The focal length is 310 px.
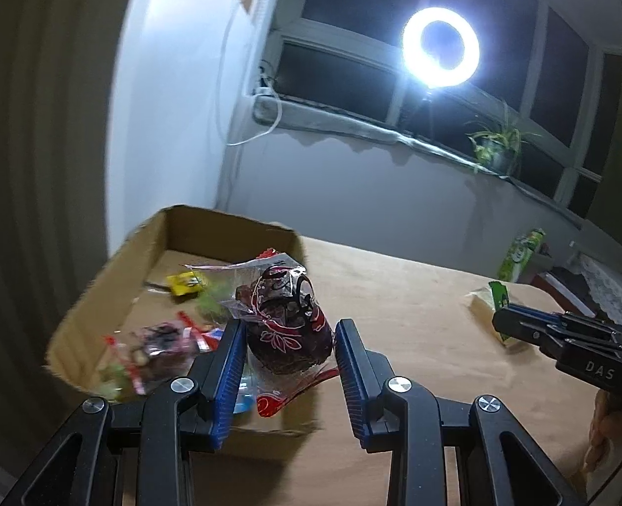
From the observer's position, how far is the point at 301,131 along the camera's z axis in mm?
795

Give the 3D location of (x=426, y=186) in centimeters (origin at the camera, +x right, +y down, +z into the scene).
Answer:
(36.7, -20.7, 89.8)

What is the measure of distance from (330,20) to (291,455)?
1.68 metres

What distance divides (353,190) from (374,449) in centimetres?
85.7

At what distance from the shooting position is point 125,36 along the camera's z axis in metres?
0.13

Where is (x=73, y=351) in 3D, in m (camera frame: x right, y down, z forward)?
(-0.156, 0.067, 0.148)

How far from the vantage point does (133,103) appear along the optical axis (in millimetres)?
194

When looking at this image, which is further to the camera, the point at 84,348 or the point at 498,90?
the point at 498,90

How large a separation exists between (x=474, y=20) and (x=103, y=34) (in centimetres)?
196.9

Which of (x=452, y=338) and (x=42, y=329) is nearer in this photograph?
(x=42, y=329)

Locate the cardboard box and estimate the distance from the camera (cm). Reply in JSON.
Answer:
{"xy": [129, 261], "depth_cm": 24.2}

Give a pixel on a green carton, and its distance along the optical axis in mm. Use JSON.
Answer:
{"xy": [520, 253], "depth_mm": 1000}

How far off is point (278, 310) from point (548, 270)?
4.418ft

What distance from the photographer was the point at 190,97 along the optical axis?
0.35 metres

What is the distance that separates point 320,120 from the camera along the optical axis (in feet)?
2.57

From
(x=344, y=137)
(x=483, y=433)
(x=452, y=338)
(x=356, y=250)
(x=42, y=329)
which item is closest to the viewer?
(x=483, y=433)

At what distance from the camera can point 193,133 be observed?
423 millimetres

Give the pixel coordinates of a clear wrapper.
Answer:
[285,330]

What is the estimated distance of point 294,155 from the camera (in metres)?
0.82

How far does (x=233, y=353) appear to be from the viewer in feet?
0.32
